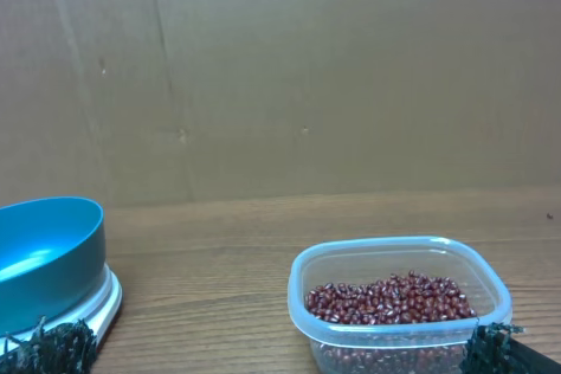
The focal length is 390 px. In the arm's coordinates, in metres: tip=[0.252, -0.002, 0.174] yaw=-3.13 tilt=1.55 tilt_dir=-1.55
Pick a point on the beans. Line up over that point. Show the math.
Beans: at (386, 297)
Where the gripper would land: below the picture
Offset right in the picture ≈ 0.075 m
Offset up in the picture ≈ 0.186 m
Picture right, in the arm's axes = (cos(yaw), sin(yaw)) = (cos(-3.13), sin(-3.13)) = (-1.000, -0.012)
Picture up, in the arm's axes = (-sin(yaw), cos(yaw)) = (0.012, -1.000)
Move = offset right * picture right + offset up * picture up = 0.075 * (-1.000, -0.012) + 0.186 * (0.012, -1.000) = (-0.073, -0.187) m
Goal = tip + move = (0.252, -0.002) + (-0.073, -0.187) = (0.179, -0.189) m
Length of the move = sqrt((-0.073)^2 + (-0.187)^2) = 0.201 m
Lined up to begin with (within 0.02 m)? 0.201 >= 0.02, so no
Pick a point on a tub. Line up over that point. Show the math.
Tub: at (398, 336)
Where the gripper would land: below the picture
Offset right in the picture ≈ 0.066 m
Offset up in the picture ≈ 0.119 m
Picture right, in the arm's axes = (cos(yaw), sin(yaw)) = (cos(-3.13), sin(-3.13)) = (-1.000, -0.012)
Picture up, in the arm's axes = (-sin(yaw), cos(yaw)) = (0.012, -1.000)
Move = offset right * picture right + offset up * picture up = 0.066 * (-1.000, -0.012) + 0.119 * (0.012, -1.000) = (-0.065, -0.120) m
Goal = tip + move = (0.252, -0.002) + (-0.065, -0.120) = (0.187, -0.122) m
Length of the move = sqrt((-0.065)^2 + (-0.120)^2) = 0.136 m
Lined up to begin with (within 0.02 m)? 0.136 >= 0.02, so no
